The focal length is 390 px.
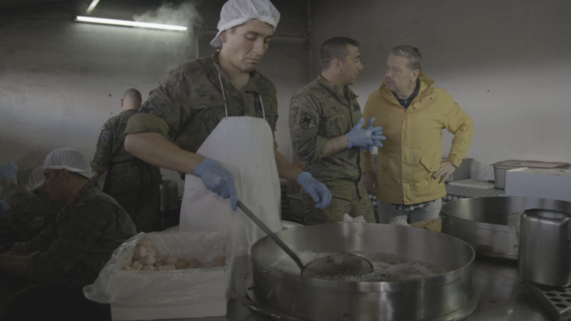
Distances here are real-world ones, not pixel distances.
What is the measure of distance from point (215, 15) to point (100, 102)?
1.83 m

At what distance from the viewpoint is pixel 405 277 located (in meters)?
0.99

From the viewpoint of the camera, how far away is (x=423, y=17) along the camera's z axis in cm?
400

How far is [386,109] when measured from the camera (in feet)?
8.40

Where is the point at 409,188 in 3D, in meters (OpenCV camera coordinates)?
(0.78, 0.17, 2.45)

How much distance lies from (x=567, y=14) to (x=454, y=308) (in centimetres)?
306

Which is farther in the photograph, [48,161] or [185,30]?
[185,30]

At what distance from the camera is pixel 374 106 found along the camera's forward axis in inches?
104

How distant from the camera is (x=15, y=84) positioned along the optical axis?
4141mm

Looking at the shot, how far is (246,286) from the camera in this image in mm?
1003

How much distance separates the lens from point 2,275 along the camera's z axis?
2.26 meters

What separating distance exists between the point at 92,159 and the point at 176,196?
1.15 metres

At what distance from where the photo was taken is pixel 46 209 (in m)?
2.95

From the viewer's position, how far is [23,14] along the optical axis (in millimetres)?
4113

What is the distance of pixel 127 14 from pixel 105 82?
84cm

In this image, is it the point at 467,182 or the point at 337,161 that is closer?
the point at 337,161

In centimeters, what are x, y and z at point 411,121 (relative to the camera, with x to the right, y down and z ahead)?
(79, -25, 245)

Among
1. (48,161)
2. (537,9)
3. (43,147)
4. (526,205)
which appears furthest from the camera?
(43,147)

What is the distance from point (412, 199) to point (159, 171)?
2.52 meters

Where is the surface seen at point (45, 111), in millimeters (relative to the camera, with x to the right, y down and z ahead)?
(-2658, -543, 4316)

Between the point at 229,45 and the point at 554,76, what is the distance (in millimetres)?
2793

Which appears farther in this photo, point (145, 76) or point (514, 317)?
point (145, 76)

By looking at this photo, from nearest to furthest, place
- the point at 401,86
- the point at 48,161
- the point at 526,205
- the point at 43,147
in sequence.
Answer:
the point at 526,205, the point at 48,161, the point at 401,86, the point at 43,147
